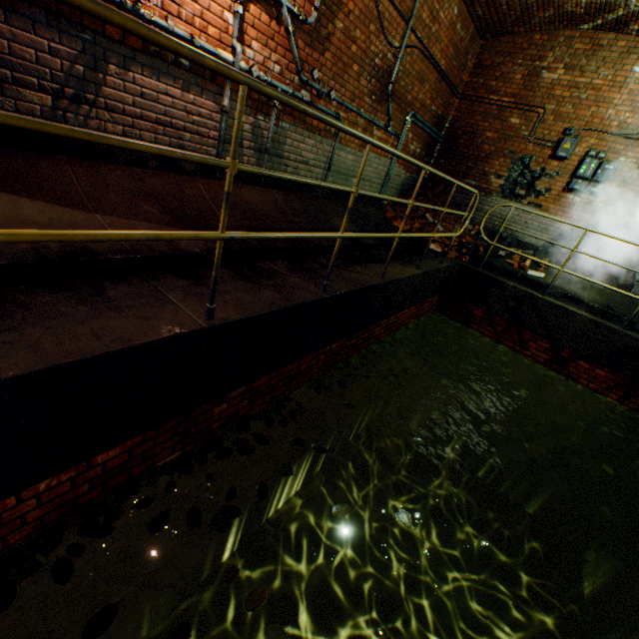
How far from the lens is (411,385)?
7.98 m

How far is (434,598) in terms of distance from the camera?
5680 millimetres

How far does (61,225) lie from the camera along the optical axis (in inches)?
90.1

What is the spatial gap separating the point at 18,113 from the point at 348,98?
4.38 m

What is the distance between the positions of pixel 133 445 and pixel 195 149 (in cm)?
324

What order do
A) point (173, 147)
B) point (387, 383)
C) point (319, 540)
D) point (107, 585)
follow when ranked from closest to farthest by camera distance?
point (107, 585) < point (173, 147) < point (319, 540) < point (387, 383)

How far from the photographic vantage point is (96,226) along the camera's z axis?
2.46m

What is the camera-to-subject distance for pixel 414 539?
6.52 meters

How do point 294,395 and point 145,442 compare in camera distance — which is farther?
point 294,395

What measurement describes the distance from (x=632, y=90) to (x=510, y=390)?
21.0 ft

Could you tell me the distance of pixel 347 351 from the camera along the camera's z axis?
434cm

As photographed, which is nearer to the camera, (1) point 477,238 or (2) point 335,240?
(2) point 335,240

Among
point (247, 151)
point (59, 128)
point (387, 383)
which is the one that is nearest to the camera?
point (59, 128)

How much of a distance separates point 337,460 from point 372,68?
7.26m

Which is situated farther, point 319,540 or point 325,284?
point 319,540

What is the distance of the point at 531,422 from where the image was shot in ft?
21.5

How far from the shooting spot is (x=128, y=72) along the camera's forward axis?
2.91 m

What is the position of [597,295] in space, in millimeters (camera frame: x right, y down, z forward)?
(5858, -515, 6730)

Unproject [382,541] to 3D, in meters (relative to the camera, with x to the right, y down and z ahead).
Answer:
(1.24, 4.35, 6.25)

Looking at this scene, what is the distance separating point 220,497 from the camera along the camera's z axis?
11.4 feet

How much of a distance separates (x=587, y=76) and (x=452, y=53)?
9.13ft

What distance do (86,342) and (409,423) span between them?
7.96 meters

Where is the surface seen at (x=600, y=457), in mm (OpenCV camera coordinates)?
(5258, 2587, 5977)
